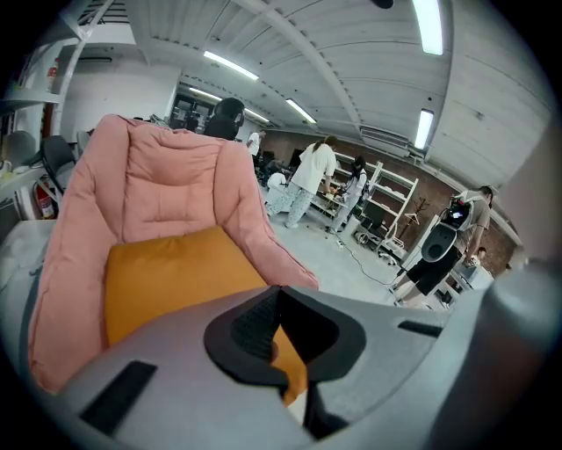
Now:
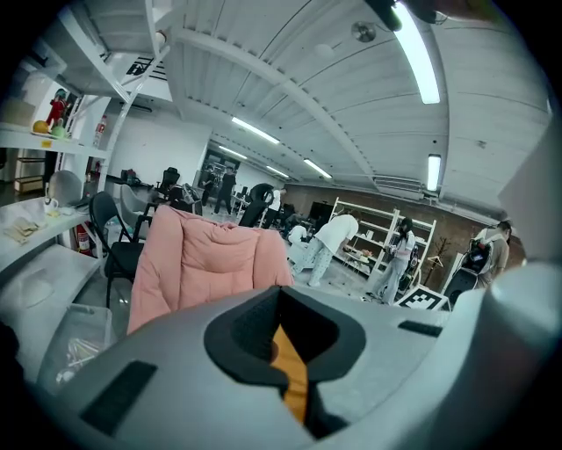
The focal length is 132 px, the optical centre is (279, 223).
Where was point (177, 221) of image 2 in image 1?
[123, 127]
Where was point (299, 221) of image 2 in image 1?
[278, 168]
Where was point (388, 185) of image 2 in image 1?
[374, 137]
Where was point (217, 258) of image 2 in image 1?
[167, 165]
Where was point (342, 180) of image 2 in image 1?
[327, 128]
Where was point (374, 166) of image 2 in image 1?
[362, 114]
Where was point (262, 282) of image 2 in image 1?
[223, 198]
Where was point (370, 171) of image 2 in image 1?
[357, 120]
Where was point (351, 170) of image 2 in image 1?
[338, 117]
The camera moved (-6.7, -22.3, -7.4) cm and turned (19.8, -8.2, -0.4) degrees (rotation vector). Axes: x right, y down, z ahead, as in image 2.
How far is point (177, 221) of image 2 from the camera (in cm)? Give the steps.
Match in image 1: (123, 127)
Lens distortion: too large to triangulate
Depth by eye: about 47.8 cm
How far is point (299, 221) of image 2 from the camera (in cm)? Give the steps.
Match in image 1: (278, 168)
Lens distortion: small
Corrected for the turn = (278, 168) rotated by (-19.8, 8.2, 0.4) degrees = (297, 216)
Parallax in y = 216 - 221 = -5 px, too small to triangulate
Depth by eye: about 485.2 cm
